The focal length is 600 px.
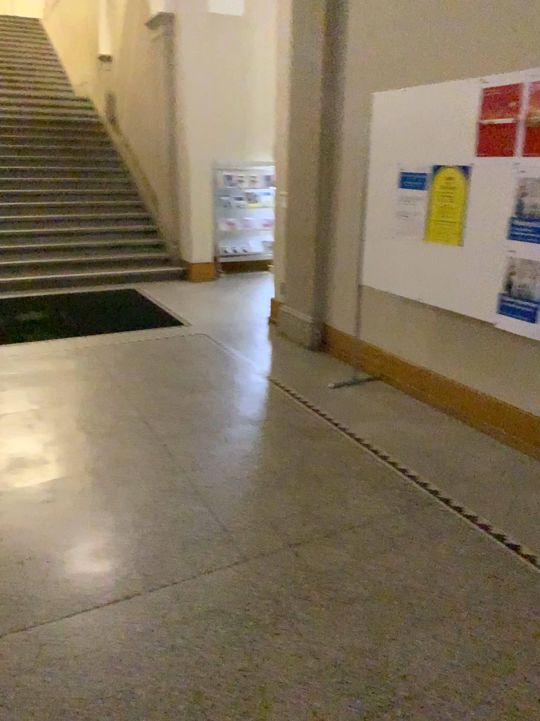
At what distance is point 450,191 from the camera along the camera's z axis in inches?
126

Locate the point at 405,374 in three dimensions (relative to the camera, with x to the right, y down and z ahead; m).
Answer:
(0.94, 0.15, 4.12)

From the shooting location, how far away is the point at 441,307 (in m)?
3.36

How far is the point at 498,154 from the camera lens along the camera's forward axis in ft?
9.47

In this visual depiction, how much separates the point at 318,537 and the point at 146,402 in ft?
5.82

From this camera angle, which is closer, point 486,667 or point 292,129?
point 486,667

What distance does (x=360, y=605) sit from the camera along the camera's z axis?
7.05ft

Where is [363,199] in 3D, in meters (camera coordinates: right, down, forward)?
(0.65, -1.05, 4.12)

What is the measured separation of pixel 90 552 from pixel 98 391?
5.99ft

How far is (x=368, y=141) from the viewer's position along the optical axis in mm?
3812

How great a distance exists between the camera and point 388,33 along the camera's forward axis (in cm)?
388

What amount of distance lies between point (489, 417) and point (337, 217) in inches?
79.9

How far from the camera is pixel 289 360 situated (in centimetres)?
478

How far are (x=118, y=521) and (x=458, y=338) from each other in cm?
229

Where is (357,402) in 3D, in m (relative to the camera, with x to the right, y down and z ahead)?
(0.59, 0.34, 3.99)

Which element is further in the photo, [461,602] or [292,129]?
[292,129]

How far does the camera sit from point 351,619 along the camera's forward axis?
2.08m

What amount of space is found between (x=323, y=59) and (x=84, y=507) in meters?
3.71

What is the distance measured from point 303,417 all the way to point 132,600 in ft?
5.96

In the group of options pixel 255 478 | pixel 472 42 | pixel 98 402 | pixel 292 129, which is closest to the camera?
pixel 255 478

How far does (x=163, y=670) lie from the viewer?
73.2 inches

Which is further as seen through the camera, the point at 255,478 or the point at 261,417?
the point at 261,417

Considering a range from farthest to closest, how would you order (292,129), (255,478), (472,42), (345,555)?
(292,129) → (472,42) → (255,478) → (345,555)
